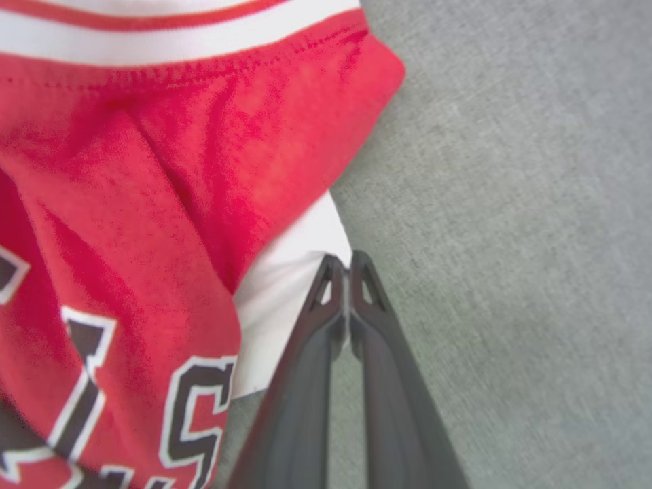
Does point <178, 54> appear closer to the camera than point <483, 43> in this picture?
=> yes
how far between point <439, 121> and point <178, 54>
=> 8.6 cm
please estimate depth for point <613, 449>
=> 14.6 cm
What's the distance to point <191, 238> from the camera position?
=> 9.1 cm
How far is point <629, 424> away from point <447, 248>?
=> 13.2 cm
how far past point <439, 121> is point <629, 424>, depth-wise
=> 2.8 cm
